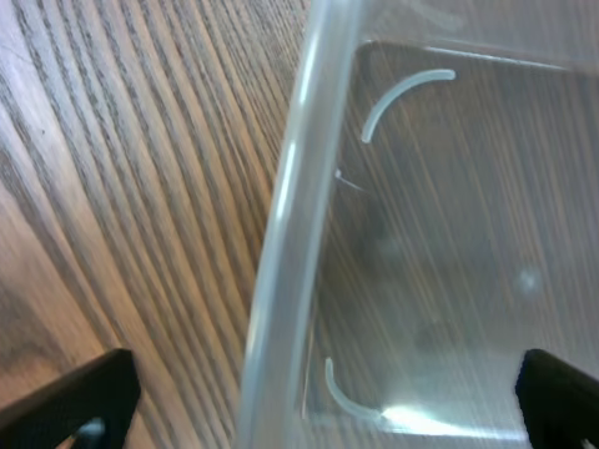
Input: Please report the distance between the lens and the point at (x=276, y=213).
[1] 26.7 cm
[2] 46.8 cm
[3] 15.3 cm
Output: 3
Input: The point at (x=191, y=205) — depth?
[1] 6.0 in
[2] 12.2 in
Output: 1
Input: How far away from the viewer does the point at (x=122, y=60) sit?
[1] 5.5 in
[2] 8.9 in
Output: 1
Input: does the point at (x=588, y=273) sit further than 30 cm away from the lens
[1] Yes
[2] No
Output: 2
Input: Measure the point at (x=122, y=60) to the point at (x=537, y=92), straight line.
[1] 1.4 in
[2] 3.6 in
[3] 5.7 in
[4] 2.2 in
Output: 3
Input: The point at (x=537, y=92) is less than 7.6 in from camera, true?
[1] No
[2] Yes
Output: 2
